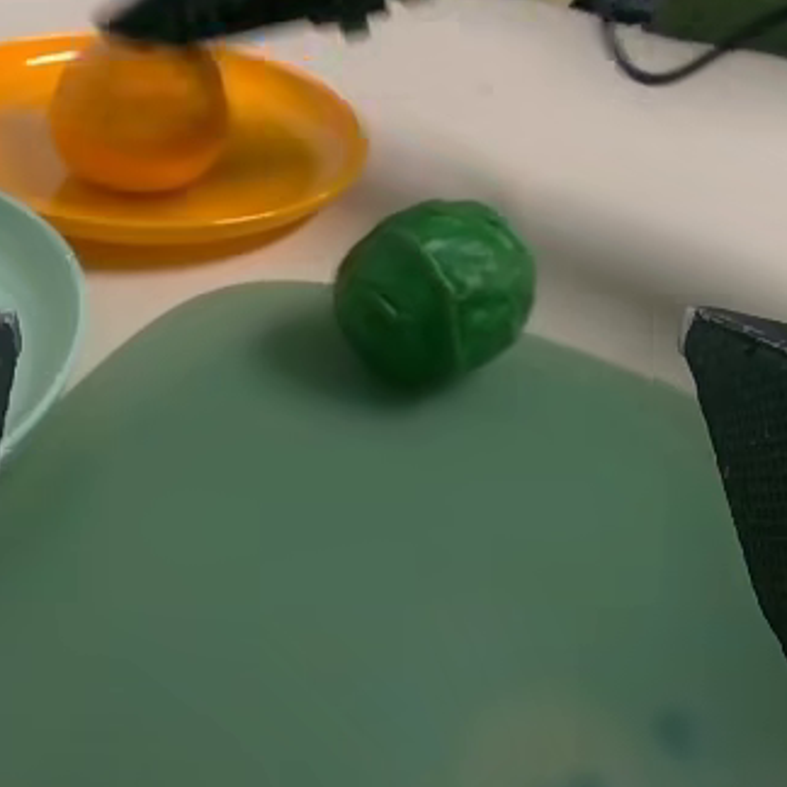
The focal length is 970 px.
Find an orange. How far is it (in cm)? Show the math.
Position in the image: (142, 115)
Opposite edges: (50, 108), (226, 126)
Span in pixels = √((226 − 50)² + (126 − 108)²) = 177 px
True span ≈ 6.9 cm
Distance from the camera = focal length × true span ÷ span in pixels = 970 × 6.9 ÷ 177 = 37.8 cm
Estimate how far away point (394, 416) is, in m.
0.287
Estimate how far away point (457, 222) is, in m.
0.288
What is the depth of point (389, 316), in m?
0.281
